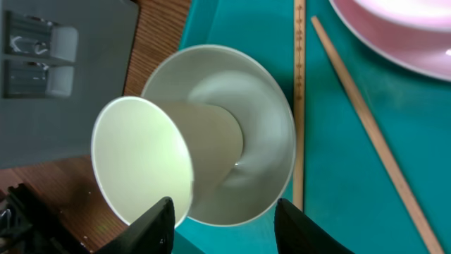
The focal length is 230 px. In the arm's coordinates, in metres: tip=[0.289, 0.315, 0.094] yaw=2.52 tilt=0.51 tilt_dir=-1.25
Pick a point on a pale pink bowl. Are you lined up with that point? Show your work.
Pale pink bowl: at (417, 48)
Where the gripper would land: (271, 157)
Offset right in the picture ≈ 0.081 m
Offset up in the picture ≈ 0.074 m
Picture right, in the arm's axes = (cos(yaw), sin(yaw)) = (cos(2.52), sin(2.52)) = (-0.813, 0.582)
Picture up, in the arm's axes = (-sin(yaw), cos(yaw)) = (-0.582, -0.813)
Move = offset right · picture right + offset up · picture up = 0.081 · (-0.813, 0.582) + 0.074 · (-0.582, -0.813) = (-0.109, -0.013) m
Goal = tip + move = (0.289, 0.315) + (-0.109, -0.013) = (0.180, 0.302) m
Distance to move = √((-0.109)² + (-0.013)²) = 0.110 m
Lined up (within 0.02 m)? 0.110 ≥ 0.02, so no
